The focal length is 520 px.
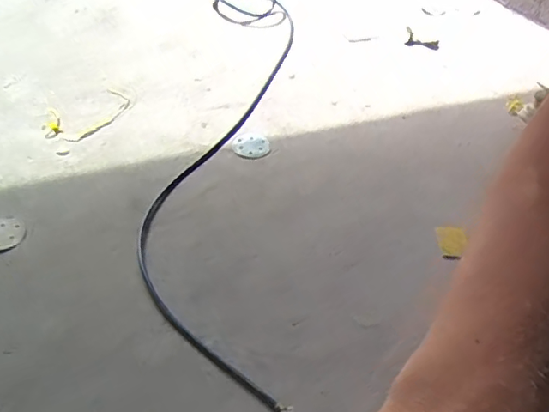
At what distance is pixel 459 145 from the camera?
1.575 meters

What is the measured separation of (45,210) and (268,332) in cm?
61.2

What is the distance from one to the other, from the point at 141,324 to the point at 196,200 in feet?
1.207

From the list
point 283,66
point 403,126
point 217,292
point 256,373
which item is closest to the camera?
point 256,373

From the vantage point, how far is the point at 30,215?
121.7 centimetres

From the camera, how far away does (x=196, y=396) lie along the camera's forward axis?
95.9 cm

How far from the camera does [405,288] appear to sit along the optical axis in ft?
3.803

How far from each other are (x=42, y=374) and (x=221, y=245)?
45.5 centimetres

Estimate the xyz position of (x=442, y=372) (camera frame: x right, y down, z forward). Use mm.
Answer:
(66, 65, 205)

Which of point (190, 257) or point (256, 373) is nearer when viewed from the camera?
point (256, 373)

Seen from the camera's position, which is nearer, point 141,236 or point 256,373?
point 256,373

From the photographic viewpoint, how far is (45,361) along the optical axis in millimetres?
1010

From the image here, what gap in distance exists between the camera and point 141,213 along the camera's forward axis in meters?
1.301

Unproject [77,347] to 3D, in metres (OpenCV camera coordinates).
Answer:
(-0.387, 0.277, 1.028)

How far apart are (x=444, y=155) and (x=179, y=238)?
0.831 meters

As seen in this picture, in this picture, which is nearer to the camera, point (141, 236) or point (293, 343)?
point (293, 343)

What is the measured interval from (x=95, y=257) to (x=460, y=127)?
1.140 m

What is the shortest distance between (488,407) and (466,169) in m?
1.432

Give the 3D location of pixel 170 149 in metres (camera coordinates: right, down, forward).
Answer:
(-0.292, -0.157, 1.463)

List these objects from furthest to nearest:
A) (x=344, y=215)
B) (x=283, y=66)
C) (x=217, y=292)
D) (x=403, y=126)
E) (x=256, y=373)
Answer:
(x=283, y=66) → (x=403, y=126) → (x=344, y=215) → (x=217, y=292) → (x=256, y=373)

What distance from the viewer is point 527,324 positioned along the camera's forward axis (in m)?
0.206

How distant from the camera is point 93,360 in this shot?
1.007 meters

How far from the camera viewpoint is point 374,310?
110.9 centimetres
